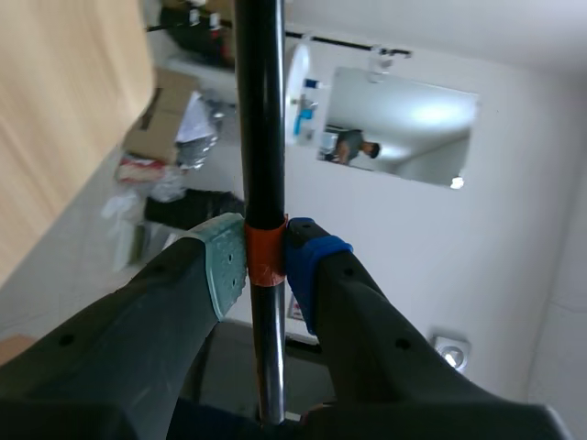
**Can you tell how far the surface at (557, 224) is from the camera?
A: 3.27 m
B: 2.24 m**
B

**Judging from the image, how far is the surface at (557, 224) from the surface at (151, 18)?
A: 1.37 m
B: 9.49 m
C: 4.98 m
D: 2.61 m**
D

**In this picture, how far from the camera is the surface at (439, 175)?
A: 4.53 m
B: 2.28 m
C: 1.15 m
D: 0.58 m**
B

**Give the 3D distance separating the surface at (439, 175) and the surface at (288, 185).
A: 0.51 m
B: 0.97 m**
B

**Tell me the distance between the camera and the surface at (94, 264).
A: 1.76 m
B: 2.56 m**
A

